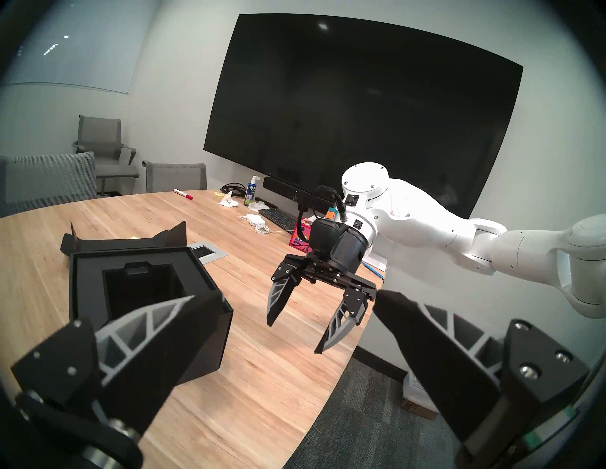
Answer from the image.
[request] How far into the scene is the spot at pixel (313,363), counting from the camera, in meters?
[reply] 0.499 m.
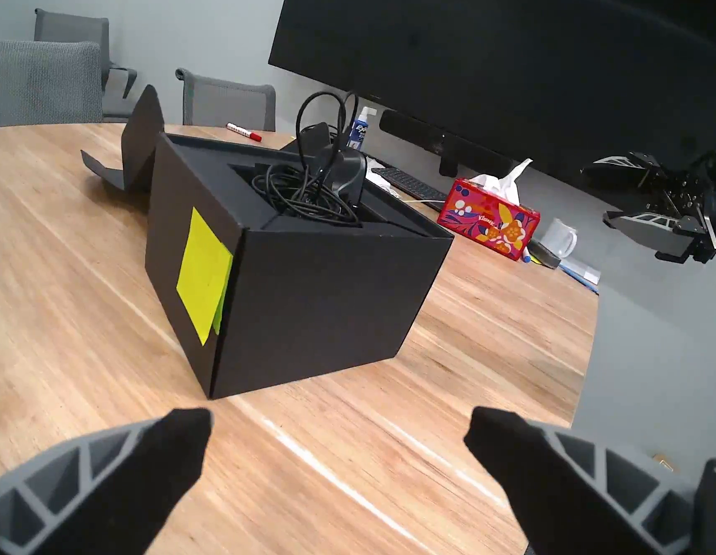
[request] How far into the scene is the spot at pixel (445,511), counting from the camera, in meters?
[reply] 0.295 m.
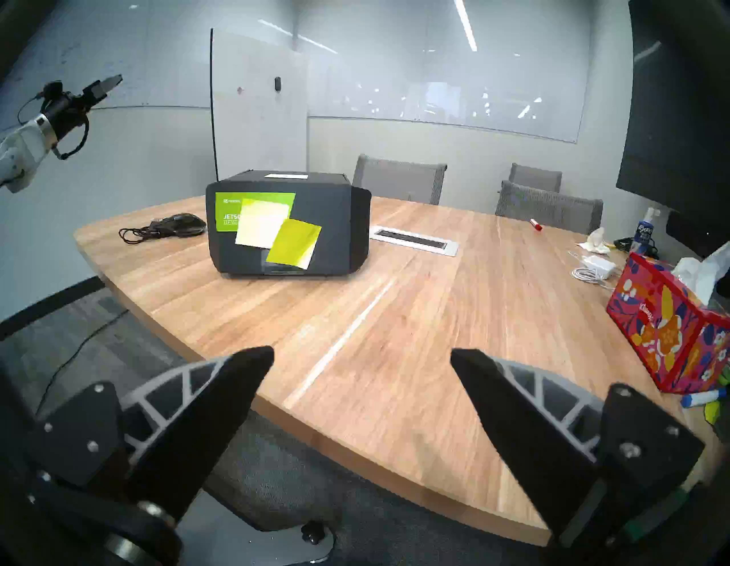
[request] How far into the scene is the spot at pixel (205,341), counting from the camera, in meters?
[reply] 0.320 m.
